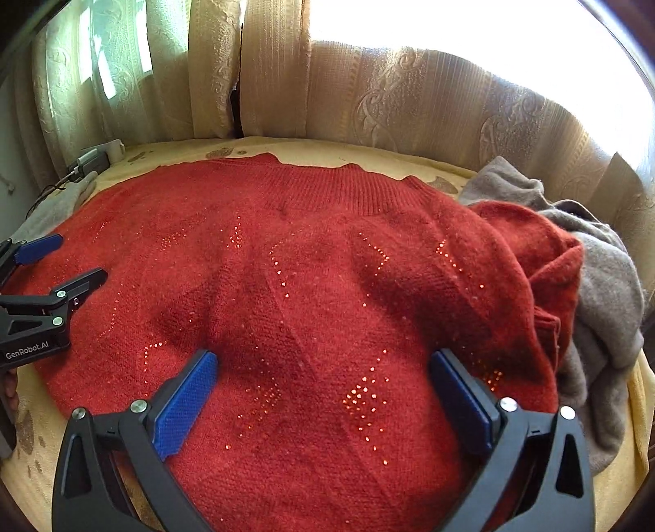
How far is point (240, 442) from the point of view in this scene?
0.079m

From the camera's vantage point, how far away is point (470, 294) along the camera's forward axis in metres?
0.101

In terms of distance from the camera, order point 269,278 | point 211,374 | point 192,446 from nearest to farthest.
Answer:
point 192,446, point 211,374, point 269,278

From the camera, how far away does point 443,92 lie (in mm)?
219

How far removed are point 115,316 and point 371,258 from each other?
0.152 m

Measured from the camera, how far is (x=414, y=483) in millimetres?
64

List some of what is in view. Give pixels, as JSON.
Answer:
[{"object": "grey garment", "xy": [606, 295]}]

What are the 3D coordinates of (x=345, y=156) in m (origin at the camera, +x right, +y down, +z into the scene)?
(0.030, -0.155, 0.290)

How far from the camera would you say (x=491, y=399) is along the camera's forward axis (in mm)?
64

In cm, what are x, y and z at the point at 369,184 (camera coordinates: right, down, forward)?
(4.3, -8.5, 21.2)

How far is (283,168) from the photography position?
23.5 centimetres

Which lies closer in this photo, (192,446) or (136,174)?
(192,446)

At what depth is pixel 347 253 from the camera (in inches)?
5.80

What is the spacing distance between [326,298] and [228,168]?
0.662 feet

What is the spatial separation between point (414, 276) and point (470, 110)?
0.271 metres

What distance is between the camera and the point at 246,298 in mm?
120

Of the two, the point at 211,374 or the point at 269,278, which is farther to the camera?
the point at 269,278

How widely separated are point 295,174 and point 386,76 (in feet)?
0.568
